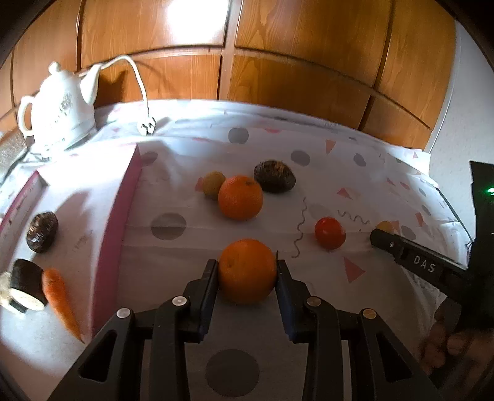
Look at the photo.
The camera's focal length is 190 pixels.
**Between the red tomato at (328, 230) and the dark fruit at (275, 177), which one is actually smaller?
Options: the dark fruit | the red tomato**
the red tomato

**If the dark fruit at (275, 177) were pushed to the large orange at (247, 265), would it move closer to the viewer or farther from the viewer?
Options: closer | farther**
closer

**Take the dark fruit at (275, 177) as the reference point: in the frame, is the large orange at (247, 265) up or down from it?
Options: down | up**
down

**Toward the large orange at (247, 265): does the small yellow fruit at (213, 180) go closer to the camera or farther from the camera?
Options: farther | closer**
closer

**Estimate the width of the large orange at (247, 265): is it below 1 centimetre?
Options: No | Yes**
No

